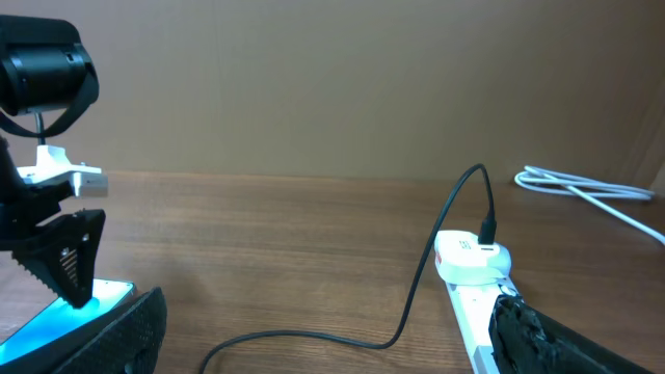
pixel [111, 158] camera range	0.656 m.
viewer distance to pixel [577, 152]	0.604 m.
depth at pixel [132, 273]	0.387 m.
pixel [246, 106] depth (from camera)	0.597 m.
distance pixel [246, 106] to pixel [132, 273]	0.331 m.
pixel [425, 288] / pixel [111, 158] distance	0.627 m.
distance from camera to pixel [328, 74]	0.567 m.
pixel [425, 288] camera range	0.370 m.
